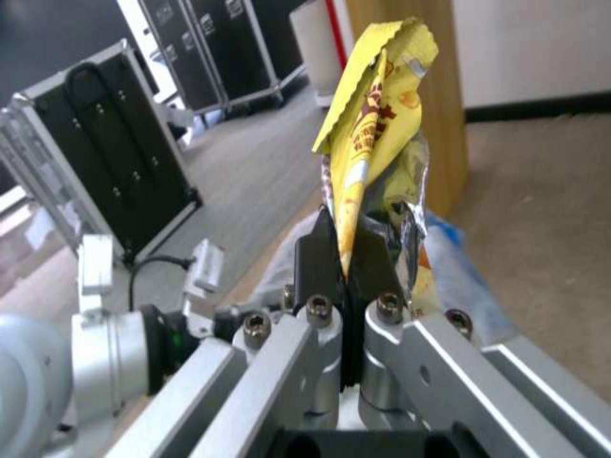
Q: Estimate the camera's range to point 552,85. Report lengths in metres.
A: 0.98 meters from the camera.
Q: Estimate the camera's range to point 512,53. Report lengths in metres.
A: 1.01 meters from the camera.
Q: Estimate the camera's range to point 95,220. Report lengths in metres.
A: 1.43 meters from the camera.
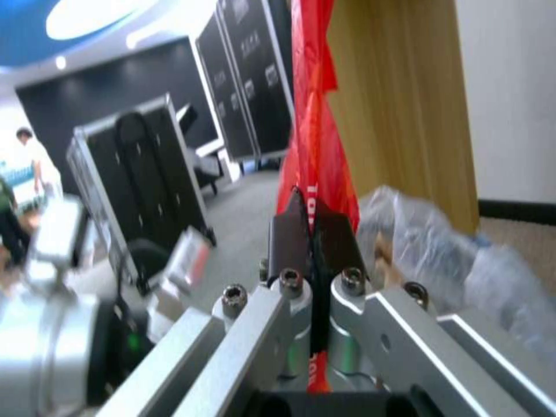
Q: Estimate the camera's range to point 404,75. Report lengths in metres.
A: 0.56 meters from the camera.
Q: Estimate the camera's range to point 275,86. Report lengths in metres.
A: 2.29 meters from the camera.
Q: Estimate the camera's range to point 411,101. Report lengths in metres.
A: 0.58 meters from the camera.
